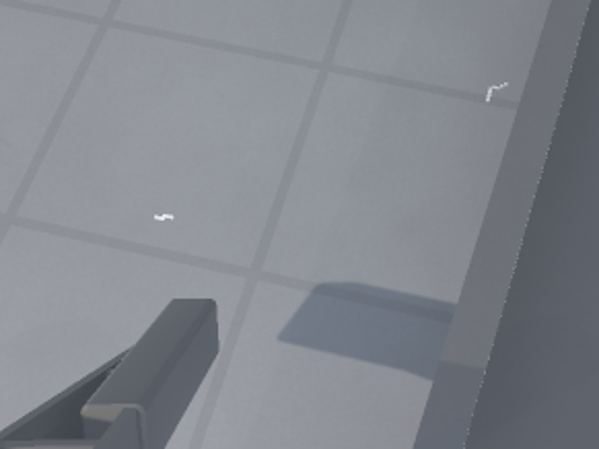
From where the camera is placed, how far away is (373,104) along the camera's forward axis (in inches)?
7.94

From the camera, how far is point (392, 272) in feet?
0.60

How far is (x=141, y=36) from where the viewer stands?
216 millimetres

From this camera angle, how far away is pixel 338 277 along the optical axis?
7.24 inches

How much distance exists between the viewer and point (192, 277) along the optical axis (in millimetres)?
187

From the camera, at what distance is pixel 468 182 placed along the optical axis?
0.626 ft
